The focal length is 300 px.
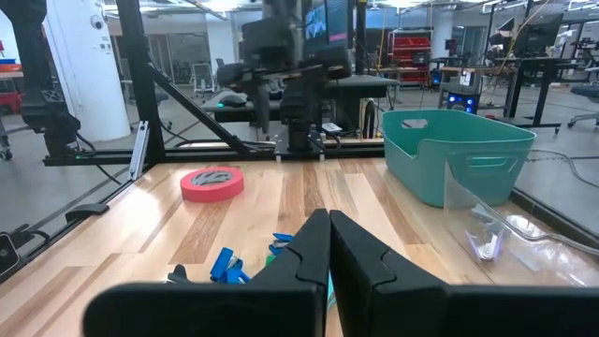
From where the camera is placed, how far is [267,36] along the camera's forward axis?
1.251 feet

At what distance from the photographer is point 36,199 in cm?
215.3

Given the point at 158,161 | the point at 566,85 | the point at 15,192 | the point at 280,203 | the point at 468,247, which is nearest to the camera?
the point at 468,247

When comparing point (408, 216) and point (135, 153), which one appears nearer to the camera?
point (408, 216)

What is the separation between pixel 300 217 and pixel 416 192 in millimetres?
210

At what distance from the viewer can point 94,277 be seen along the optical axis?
364 mm

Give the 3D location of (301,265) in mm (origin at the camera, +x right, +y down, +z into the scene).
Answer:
(1, 21, 66)

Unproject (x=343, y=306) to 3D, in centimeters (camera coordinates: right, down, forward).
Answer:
(1.2, 3.7, 8.4)

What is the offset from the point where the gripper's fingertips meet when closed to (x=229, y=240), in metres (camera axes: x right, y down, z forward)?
(-0.106, 0.081, 0.324)

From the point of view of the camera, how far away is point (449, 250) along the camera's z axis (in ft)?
1.293

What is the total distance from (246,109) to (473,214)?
89.8cm

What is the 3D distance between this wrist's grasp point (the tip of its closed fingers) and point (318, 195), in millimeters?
456

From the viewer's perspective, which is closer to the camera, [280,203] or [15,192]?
[280,203]

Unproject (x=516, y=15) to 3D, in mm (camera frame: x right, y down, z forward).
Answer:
(2737, -1928, 3793)

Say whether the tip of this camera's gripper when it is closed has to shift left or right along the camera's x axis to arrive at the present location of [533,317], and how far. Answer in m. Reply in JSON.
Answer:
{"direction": "right", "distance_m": 0.018}

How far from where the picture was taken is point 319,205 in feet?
1.727

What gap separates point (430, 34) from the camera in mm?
4389

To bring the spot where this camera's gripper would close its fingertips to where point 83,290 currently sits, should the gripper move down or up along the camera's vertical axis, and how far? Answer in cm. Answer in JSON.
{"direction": "down", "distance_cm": 11.8}

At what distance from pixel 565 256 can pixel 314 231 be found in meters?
0.447

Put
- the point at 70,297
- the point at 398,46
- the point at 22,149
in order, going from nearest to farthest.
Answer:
the point at 70,297 < the point at 22,149 < the point at 398,46

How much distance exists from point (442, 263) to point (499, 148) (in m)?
0.207

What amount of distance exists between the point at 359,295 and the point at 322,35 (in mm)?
1240

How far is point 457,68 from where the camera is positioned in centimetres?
430.4

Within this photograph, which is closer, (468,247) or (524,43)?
(468,247)

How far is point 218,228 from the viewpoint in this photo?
0.463 meters

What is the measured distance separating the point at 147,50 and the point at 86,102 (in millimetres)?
2630

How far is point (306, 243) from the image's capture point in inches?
3.06
